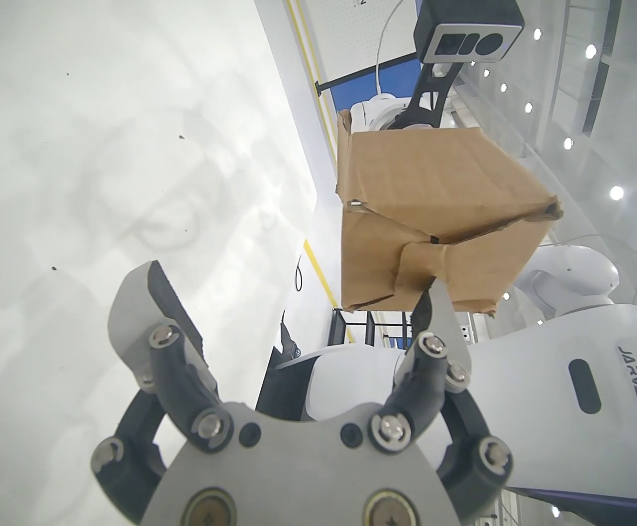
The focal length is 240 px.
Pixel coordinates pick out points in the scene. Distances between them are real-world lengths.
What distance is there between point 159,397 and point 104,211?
196mm

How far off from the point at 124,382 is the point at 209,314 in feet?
0.369

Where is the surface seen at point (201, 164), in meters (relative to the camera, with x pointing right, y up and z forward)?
(-0.128, 0.128, 0.293)

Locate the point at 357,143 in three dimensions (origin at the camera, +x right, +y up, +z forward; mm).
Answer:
(30, 70, 133)

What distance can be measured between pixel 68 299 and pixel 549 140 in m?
5.453

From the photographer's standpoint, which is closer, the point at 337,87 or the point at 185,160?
the point at 185,160

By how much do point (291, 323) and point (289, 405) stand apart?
1105 mm

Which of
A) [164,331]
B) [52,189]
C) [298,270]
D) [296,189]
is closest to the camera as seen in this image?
[164,331]

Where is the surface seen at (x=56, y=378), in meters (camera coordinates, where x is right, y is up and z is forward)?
(-0.172, -0.077, 0.151)

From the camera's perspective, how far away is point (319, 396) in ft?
1.697

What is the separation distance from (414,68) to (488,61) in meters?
2.856

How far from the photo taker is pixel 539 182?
0.093 metres

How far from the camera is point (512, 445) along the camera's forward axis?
0.297 meters

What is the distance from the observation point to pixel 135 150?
21.5cm

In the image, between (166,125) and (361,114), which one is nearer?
(166,125)

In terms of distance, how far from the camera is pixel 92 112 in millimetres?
181

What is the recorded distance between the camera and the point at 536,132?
139.28 inches

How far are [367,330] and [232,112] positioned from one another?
2.396 meters

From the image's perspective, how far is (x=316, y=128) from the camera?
2591mm

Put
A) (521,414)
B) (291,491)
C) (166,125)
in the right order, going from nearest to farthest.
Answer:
(291,491), (166,125), (521,414)

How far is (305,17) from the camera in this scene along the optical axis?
2135mm

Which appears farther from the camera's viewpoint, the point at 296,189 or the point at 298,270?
the point at 298,270

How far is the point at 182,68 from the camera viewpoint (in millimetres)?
266
